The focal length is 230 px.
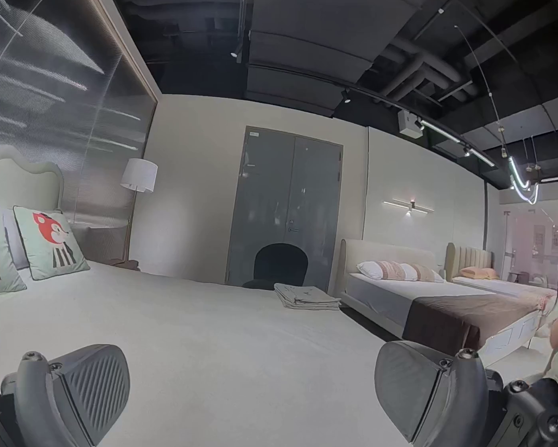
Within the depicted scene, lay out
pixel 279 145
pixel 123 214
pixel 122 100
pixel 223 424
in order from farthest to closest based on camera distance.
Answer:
1. pixel 279 145
2. pixel 123 214
3. pixel 122 100
4. pixel 223 424

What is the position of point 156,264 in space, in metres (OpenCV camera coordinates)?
(-1.613, 0.531, 2.656)

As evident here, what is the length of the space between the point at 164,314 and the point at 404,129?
4.251 m

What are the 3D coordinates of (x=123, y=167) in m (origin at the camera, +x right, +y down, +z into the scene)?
(-1.830, -0.695, 2.232)

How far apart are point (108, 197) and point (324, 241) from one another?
109.91 inches

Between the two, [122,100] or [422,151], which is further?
[422,151]

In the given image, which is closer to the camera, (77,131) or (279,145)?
(77,131)

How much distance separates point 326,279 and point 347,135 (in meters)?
2.192

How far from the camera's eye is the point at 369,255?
116.96 inches

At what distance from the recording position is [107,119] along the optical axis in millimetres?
1680

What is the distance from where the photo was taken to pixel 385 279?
8.369 feet

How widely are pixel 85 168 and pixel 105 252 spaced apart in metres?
0.994

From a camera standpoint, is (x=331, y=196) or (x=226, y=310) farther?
(x=331, y=196)

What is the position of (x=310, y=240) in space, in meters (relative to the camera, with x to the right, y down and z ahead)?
(0.432, 0.225, 3.099)

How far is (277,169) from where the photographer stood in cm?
304.1

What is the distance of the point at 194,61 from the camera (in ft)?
9.483

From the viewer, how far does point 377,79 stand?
3.123 meters

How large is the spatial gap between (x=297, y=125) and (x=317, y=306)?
2.761 meters

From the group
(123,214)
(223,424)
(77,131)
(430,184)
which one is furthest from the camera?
(430,184)

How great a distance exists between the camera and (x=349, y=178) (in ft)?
10.629

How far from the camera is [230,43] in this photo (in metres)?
2.734

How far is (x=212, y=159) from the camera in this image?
2873 mm

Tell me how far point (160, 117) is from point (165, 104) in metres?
0.219
